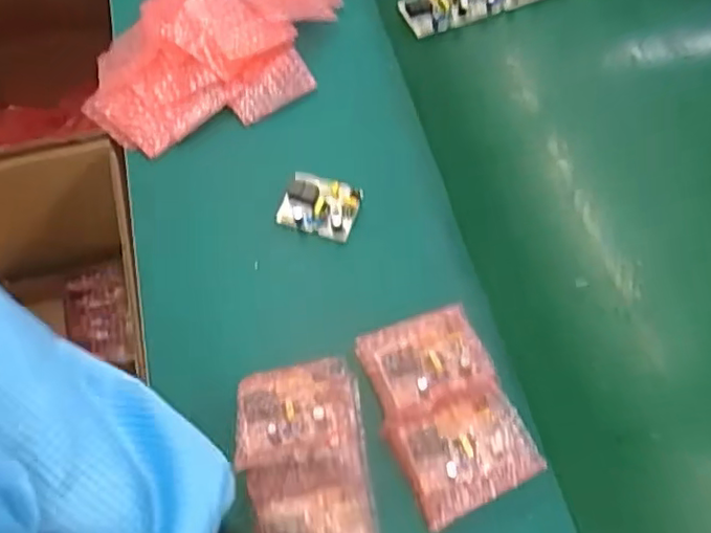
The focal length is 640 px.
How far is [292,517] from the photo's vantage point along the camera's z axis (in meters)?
0.563

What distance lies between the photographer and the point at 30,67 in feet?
4.571

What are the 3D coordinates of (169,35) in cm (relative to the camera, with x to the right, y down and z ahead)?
(-22.6, -28.1, 76.3)

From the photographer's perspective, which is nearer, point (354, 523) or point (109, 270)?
point (354, 523)

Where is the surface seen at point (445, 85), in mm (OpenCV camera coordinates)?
(121, -245, 871)

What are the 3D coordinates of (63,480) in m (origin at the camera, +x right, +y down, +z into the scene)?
(-0.165, 0.121, 0.357)

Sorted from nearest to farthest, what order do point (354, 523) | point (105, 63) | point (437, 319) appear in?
point (354, 523), point (437, 319), point (105, 63)

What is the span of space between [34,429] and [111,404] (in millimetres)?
60

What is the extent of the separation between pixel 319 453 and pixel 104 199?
45.2 cm

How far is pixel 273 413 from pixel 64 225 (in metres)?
0.459

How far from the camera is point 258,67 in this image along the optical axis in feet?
2.516

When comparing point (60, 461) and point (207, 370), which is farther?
point (207, 370)

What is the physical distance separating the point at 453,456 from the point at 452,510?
42 millimetres

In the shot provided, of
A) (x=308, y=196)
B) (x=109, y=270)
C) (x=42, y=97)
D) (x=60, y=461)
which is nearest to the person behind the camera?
(x=60, y=461)

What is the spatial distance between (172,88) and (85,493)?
20.97 inches

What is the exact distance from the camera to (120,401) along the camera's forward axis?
16.44 inches

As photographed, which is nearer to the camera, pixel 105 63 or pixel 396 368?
pixel 396 368

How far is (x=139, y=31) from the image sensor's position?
791 mm

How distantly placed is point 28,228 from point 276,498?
20.46 inches

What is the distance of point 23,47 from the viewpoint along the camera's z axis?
4.458 feet

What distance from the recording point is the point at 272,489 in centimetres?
56.5

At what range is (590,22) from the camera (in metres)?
0.946

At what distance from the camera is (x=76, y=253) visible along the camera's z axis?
884 millimetres
